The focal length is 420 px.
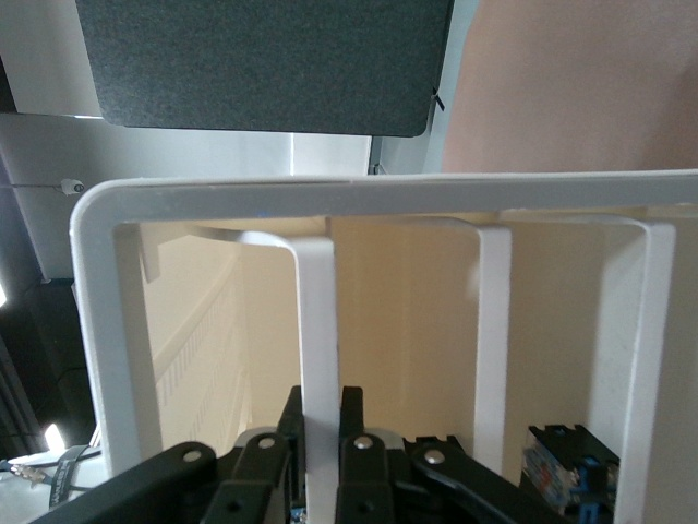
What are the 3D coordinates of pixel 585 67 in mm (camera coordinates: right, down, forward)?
(181, -155, 326)

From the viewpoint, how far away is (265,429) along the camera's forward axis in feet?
0.44

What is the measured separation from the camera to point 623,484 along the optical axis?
0.18 m

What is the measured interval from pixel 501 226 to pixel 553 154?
258 millimetres

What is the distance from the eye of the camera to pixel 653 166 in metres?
0.27

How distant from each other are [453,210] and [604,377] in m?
0.12

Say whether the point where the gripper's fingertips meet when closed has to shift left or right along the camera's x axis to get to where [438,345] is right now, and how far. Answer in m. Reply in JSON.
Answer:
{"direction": "right", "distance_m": 0.051}

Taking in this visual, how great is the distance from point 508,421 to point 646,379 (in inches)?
2.31

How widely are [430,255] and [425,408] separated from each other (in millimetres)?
80

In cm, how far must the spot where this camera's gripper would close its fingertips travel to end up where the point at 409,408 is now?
8.2

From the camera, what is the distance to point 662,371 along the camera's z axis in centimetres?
18.3

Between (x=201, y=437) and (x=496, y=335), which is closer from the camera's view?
(x=496, y=335)

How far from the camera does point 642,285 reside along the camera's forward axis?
167 millimetres

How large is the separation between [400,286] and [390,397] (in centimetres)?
6.6

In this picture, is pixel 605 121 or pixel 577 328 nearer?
pixel 577 328

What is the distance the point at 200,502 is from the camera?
0.350ft

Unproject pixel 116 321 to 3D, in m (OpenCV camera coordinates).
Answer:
(-0.073, 0.017, 0.129)

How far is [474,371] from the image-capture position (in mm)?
169

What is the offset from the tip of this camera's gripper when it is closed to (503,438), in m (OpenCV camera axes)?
(0.070, 0.006, 0.002)

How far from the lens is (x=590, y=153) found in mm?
321

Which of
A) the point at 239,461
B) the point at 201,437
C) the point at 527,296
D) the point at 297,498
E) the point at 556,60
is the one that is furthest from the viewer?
the point at 556,60

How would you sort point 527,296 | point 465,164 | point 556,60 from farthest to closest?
point 465,164 → point 556,60 → point 527,296

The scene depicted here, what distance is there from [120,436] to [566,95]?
0.38 m

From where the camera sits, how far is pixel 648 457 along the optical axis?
0.18m

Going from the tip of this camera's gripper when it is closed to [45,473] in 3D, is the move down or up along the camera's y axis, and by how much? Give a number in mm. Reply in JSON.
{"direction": "down", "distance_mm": 195}

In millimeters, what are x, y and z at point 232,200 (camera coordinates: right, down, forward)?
(-36, -20, 128)

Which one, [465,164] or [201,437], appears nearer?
[201,437]
